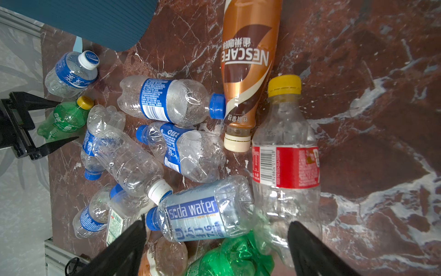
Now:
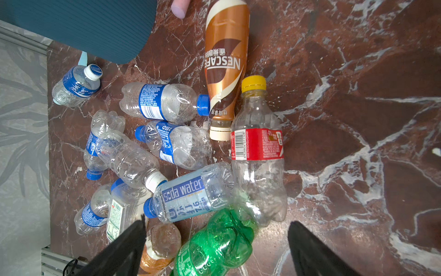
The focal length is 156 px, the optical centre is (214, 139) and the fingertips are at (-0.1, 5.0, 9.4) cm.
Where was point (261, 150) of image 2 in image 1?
[296, 176]
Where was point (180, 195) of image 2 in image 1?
[188, 215]
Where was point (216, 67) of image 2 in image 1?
[237, 62]
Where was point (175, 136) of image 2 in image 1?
[183, 145]
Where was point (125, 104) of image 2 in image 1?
[123, 102]
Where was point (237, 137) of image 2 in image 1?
[263, 156]
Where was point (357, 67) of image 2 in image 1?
[428, 67]
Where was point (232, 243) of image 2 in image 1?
out of view
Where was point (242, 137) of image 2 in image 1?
[271, 157]
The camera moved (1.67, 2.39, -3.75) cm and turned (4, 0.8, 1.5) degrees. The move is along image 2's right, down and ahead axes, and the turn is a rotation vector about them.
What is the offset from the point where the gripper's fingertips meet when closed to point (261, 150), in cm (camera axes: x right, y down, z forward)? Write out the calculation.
Same point in image 1: (296, 176)
Lens distortion: small
Without the rotation = (296, 176) rotated by (-4, -0.8, -1.5) degrees = (296, 185)
Disparity in x = 296 − 261 = 35 px
Pixels from centre = 296 − 214 = 82 px
Depth = (focal length × move right − pixels from centre × move ahead) ÷ disparity = (156 × 1.67 − 82 × (-3.75)) ÷ 35 = (260.52 − (-307.5)) ÷ 35 = 568.02 ÷ 35 = 16.2 cm
Right of the camera = (x − centre x) × depth ÷ focal length = (261 − 214) × 16.2 ÷ 156 = 4.9 cm
Down from the camera = (y − centre y) × depth ÷ focal length = (150 − 139) × 16.2 ÷ 156 = 1.1 cm
Offset = (right, down, depth) − fingertips = (4.9, 1.1, 16.2) − (-0.1, 5.0, 9.4) = (5.0, -3.9, 6.8) cm
Between the fingers? no
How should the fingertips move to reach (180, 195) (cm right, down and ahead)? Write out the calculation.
Same point in image 1: (188, 215)
Lens distortion: small
Without the rotation = (188, 215) rotated by (-4, -0.8, -1.5) degrees = (187, 230)
Disparity in y = 230 − 195 = 35 px
Pixels from centre = 230 − 139 = 91 px
Depth = (focal length × move down − pixels from centre × move ahead) ÷ disparity = (156 × 2.39 − 91 × (-3.75)) ÷ 35 = (372.84 − (-341.25)) ÷ 35 = 714.09 ÷ 35 = 20.4 cm
Right of the camera ≈ -4.5 cm
Down from the camera ≈ 6.9 cm
Offset = (right, down, depth) − fingertips = (-4.5, 6.9, 20.4) − (-0.1, 5.0, 9.4) = (-4.4, 1.9, 11.0) cm
Between the fingers? no
